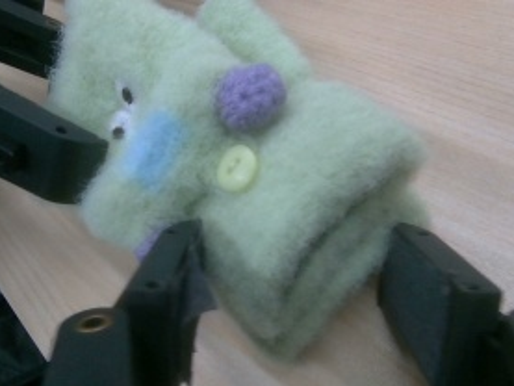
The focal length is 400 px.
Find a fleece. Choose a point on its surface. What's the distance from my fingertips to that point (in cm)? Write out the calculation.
Where the fingertips would meet: pixel (287, 246), depth ≈ 11.2 cm
Fleece: pixel (186, 88), depth ≈ 9.0 cm
Ahead = object depth − fingertip depth = 9.0 − 11.2 = -2.2 cm
Right of the fingertips ≈ -2.4 cm
Down from the fingertips ≈ -3.7 cm
Total distance = √(ahead² + right² + down²) = √((-2.2)² + (-2.4)² + (-3.7)²) = 4.9 cm
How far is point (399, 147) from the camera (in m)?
0.081
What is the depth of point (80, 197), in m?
0.105
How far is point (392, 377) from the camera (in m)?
0.100
